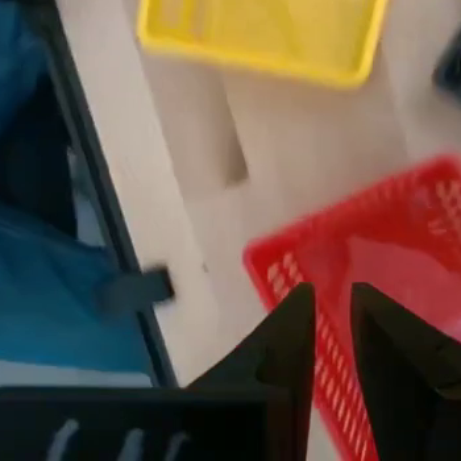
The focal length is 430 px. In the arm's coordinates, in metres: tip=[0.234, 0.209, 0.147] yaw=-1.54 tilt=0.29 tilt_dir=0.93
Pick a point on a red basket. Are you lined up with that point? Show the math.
Red basket: pixel (407, 239)
Where the gripper would land: (364, 217)
Error right in the image ≈ 0.025 m
Error up in the image ≈ -0.013 m
Image right, in the arm's axes = (cos(yaw), sin(yaw)) = (cos(-1.54), sin(-1.54)) = (0.031, -1.000)
Image up, in the arm's axes = (-sin(yaw), cos(yaw)) = (1.000, 0.031)
Move = error right × image right + error up × image up = 0.025 × (0.031, -1.000) + (-0.013) × (1.000, 0.031) = (-0.012, -0.025) m
Goal = tip + move = (0.234, 0.209) + (-0.012, -0.025) = (0.222, 0.184) m
Length of the move = √((-0.012)² + (-0.025)²) = 0.028 m
Lined up (within 0.02 m)? 0.028 ≥ 0.02, so no
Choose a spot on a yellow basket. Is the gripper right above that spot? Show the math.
Yellow basket: pixel (298, 32)
Where the gripper would land: (364, 217)
Error right in the image ≈ -0.041 m
Error up in the image ≈ 0.104 m
Image right, in the arm's axes = (cos(yaw), sin(yaw)) = (cos(-1.54), sin(-1.54)) = (0.031, -1.000)
Image up, in the arm's axes = (-sin(yaw), cos(yaw)) = (1.000, 0.031)
Move = error right × image right + error up × image up = -0.041 × (0.031, -1.000) + 0.104 × (1.000, 0.031) = (0.103, 0.044) m
Goal = tip + move = (0.234, 0.209) + (0.103, 0.044) = (0.337, 0.253) m
Length of the move = √(0.103² + 0.044²) = 0.112 m
Lined up (within 0.02 m)? 0.112 ≥ 0.02, so no
